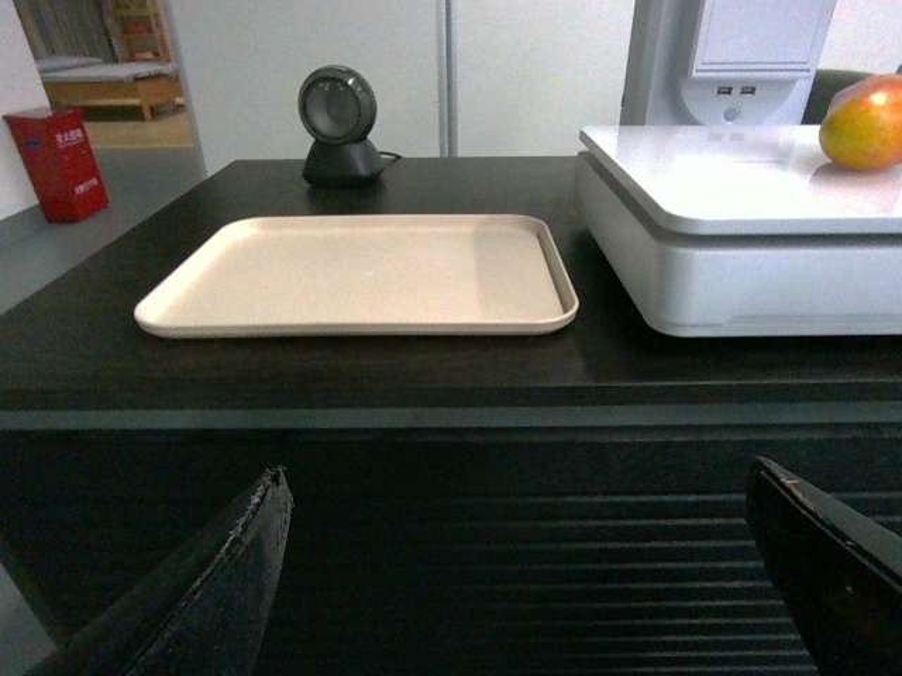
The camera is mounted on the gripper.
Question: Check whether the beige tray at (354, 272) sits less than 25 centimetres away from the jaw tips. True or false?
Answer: False

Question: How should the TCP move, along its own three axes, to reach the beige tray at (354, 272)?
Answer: 9.7 centimetres to the left, 11.4 centimetres down, 36.5 centimetres forward

